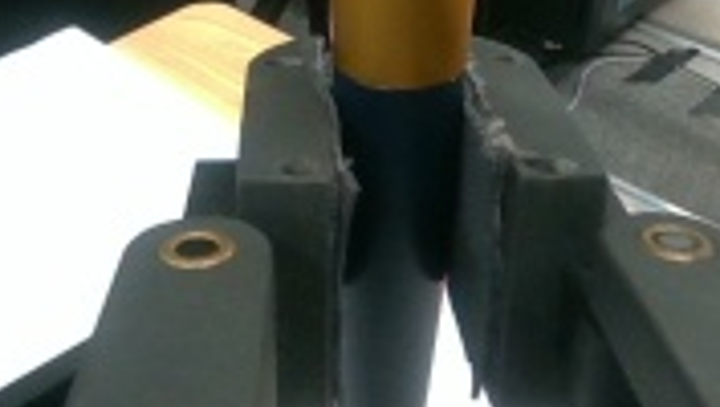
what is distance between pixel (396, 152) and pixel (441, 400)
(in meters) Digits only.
0.260

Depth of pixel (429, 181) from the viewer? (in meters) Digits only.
0.094

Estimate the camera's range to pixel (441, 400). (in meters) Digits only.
0.339

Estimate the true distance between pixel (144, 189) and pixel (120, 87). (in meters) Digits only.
0.096

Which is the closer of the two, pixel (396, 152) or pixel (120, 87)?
pixel (396, 152)

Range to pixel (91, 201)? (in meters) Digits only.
0.430

